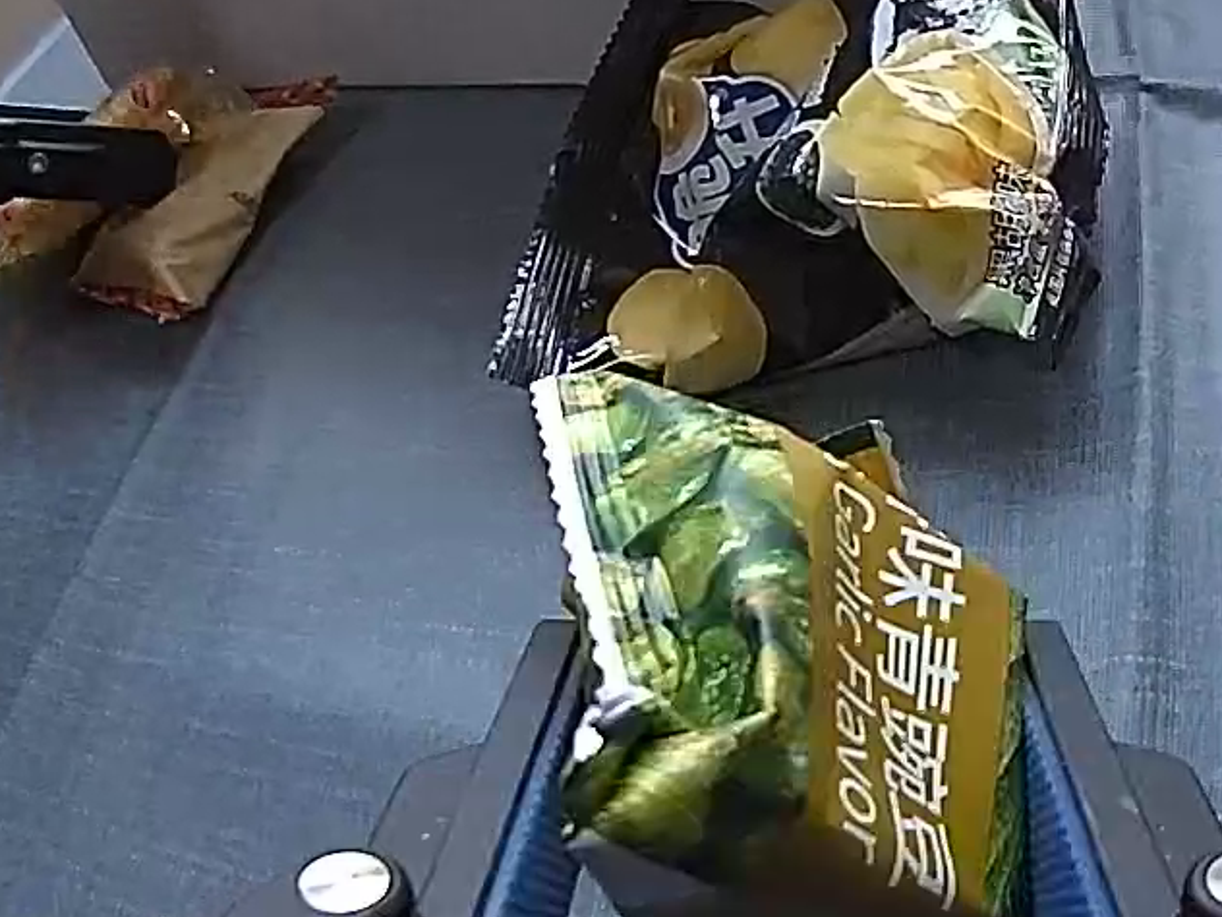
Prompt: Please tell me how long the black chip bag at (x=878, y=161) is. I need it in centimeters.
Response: 11.1

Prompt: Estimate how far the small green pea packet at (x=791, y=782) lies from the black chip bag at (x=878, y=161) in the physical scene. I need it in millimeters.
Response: 131

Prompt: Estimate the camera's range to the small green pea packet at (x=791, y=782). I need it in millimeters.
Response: 83

